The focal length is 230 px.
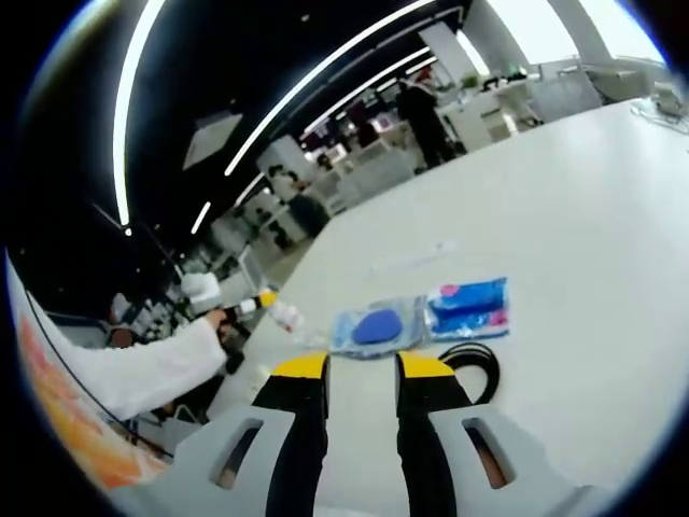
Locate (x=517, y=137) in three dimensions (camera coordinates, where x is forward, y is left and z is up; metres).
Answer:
(0.670, -0.648, 0.466)

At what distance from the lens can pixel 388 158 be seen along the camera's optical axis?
1122 mm

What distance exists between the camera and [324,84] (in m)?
4.20

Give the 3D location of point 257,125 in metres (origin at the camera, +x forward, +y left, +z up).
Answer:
(3.684, 1.956, 2.492)

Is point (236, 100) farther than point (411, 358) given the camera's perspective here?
Yes

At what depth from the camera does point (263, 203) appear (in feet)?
15.10

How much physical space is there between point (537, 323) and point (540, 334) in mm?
18

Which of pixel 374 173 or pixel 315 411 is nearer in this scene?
pixel 315 411

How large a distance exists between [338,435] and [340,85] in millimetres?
5737

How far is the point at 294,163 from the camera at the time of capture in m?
4.57

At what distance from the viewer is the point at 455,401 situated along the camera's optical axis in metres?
0.06

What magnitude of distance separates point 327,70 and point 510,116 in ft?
12.46

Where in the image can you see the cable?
[473, 362]

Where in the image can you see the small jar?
(285, 316)

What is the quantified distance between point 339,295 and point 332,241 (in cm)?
42.0

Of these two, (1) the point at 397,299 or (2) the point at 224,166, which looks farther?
(2) the point at 224,166

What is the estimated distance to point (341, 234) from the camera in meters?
1.00

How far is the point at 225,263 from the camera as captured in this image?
4.49 meters

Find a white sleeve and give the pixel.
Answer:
(140, 373)

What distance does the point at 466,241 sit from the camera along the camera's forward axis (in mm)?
459
